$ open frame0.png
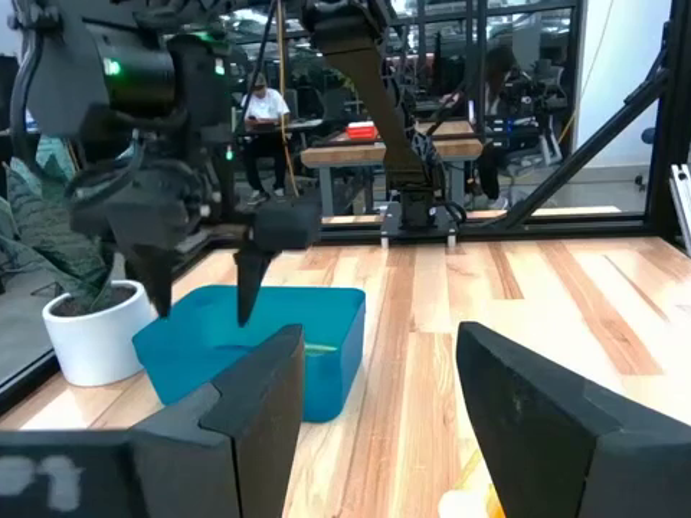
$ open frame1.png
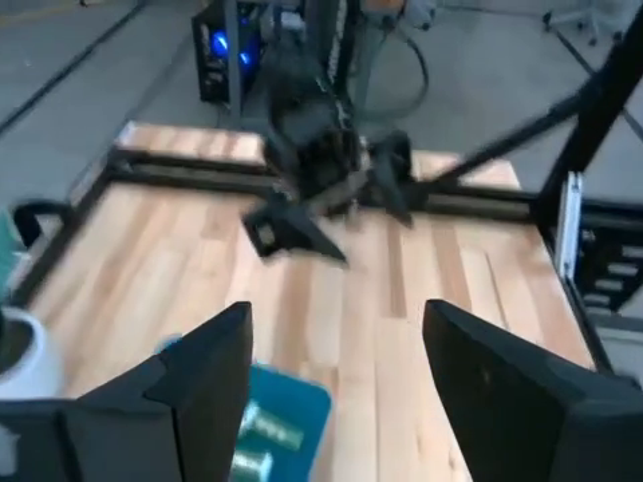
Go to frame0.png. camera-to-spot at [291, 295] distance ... 471 millimeters
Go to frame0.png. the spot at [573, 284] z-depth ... 581 millimeters
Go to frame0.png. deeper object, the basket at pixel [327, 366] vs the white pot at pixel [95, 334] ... the white pot
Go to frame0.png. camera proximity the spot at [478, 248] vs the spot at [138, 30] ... the spot at [138, 30]
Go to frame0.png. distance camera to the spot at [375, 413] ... 378 millimeters
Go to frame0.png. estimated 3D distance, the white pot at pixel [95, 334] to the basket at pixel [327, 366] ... 238 millimeters
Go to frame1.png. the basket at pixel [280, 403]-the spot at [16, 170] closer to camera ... the basket at pixel [280, 403]
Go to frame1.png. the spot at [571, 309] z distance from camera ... 624 millimeters
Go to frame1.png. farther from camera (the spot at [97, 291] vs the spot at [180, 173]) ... the spot at [180, 173]
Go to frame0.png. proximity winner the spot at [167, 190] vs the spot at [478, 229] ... the spot at [167, 190]
